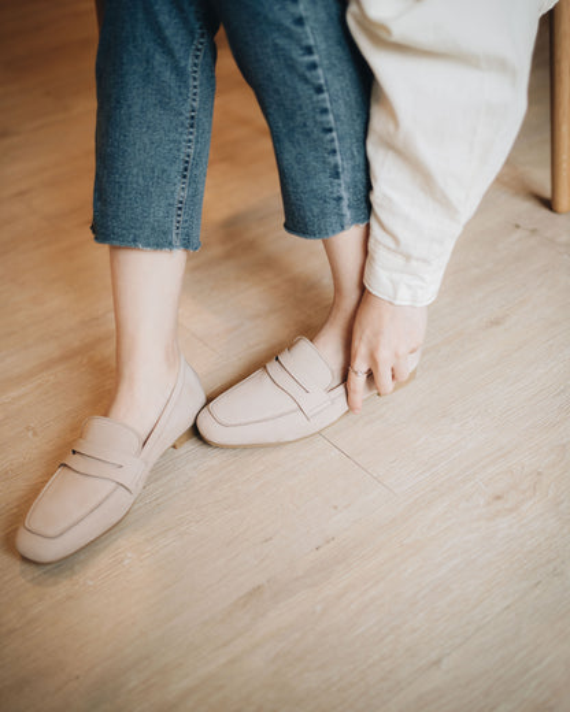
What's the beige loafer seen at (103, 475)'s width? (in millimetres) I'd say 80 millimetres.
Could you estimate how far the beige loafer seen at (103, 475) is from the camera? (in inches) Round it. Looks like 33 inches.
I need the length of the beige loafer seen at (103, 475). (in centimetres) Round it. I make the beige loafer seen at (103, 475) about 24 centimetres.
